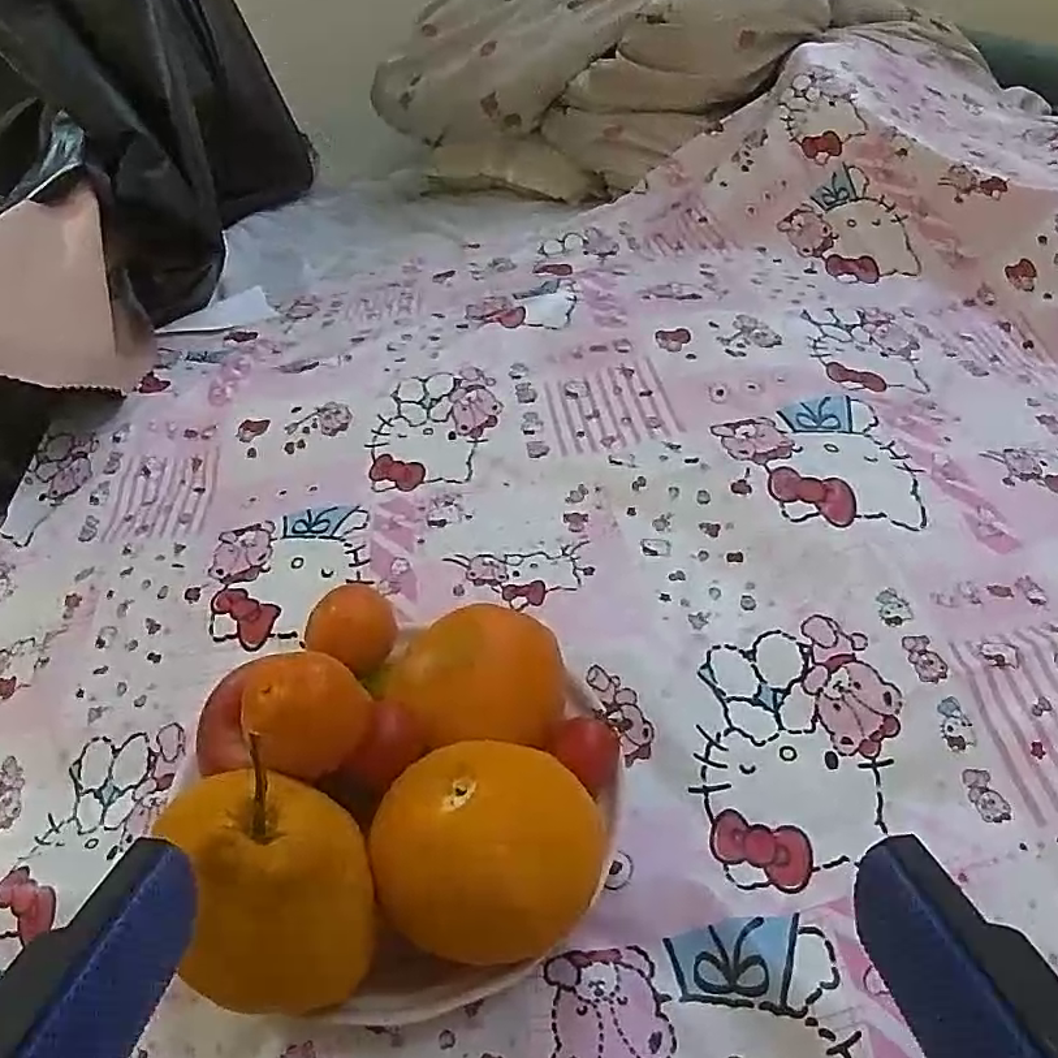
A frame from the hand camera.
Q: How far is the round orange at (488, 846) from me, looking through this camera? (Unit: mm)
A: about 237 mm
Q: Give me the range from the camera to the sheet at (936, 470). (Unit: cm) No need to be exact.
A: about 43 cm
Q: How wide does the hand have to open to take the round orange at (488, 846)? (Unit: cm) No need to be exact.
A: about 8 cm
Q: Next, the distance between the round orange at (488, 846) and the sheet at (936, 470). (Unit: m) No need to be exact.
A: about 0.36 m
